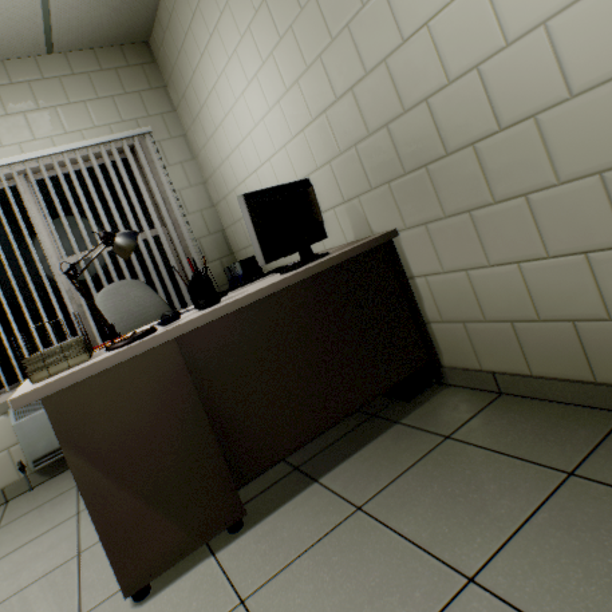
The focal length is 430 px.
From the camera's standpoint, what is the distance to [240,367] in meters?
1.87

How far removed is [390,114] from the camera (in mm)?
1921

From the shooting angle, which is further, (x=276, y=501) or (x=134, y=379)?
(x=276, y=501)

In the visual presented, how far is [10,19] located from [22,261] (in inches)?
70.4

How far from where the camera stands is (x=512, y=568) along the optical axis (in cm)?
125

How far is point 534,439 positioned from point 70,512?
253 centimetres

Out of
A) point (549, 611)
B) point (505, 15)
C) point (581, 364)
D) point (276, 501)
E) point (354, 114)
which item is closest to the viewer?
point (549, 611)

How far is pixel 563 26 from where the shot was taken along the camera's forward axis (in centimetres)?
128

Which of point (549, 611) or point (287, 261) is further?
point (287, 261)

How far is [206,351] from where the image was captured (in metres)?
1.80

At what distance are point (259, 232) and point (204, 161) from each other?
2.27m

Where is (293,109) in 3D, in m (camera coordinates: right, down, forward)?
(-0.08, -1.19, 2.46)

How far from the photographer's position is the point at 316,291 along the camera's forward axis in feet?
6.80

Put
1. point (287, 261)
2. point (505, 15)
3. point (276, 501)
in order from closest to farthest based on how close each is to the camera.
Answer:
point (505, 15) < point (276, 501) < point (287, 261)

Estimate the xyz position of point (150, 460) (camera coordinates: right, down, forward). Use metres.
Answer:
(-0.59, 0.57, 1.65)

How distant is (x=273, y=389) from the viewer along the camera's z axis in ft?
6.38

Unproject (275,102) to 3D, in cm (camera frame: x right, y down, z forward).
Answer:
(-20, -129, 258)

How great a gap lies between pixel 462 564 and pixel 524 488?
351 mm

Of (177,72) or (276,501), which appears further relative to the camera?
(177,72)

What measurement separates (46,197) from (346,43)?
115 inches

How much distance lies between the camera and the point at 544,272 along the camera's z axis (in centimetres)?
169

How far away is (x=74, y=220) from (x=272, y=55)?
2.32 meters

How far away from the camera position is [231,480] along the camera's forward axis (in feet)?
5.89
